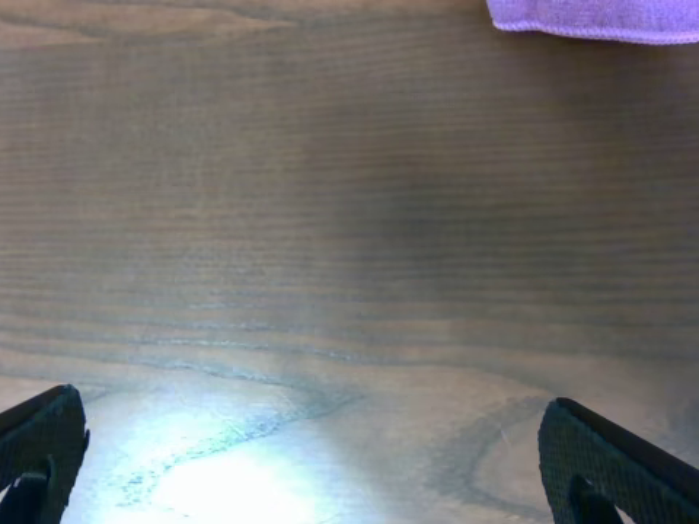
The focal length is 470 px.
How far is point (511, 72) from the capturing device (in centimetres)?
22.6

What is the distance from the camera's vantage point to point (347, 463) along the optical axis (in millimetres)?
203

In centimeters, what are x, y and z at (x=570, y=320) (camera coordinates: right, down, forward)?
(9.3, 2.5, 20.9)

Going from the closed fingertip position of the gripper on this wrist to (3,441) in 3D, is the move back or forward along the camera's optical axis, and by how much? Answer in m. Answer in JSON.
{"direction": "back", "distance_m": 0.029}

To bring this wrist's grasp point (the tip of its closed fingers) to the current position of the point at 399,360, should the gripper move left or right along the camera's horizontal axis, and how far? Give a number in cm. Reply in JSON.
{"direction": "right", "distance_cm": 3.0}

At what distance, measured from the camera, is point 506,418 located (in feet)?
0.669

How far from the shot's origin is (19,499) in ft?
0.250

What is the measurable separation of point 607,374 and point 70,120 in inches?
11.01

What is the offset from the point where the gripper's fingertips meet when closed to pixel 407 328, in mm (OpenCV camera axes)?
(33, -5, 116)

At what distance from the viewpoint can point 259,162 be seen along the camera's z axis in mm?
224

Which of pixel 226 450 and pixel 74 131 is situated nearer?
pixel 226 450

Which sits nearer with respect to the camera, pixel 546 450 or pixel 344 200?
pixel 546 450

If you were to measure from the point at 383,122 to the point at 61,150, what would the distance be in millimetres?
163

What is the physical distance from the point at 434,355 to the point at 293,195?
0.317 feet

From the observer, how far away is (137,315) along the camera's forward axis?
0.216 metres

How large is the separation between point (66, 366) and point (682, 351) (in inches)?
10.70

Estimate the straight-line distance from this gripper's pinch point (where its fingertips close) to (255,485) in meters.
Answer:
0.130

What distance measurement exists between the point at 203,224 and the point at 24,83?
130 millimetres

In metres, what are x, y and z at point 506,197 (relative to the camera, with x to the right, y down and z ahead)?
(0.070, -0.029, 0.218)

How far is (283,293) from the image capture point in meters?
0.215

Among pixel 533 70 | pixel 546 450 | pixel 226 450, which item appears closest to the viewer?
pixel 546 450

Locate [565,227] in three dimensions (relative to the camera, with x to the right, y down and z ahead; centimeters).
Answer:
(9.4, -1.5, 21.5)

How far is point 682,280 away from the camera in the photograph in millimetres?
210

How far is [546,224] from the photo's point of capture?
0.706ft

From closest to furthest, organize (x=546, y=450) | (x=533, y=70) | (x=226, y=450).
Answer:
(x=546, y=450) < (x=226, y=450) < (x=533, y=70)

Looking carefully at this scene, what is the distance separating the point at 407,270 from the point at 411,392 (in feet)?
0.174

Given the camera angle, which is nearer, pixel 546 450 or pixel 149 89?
pixel 546 450
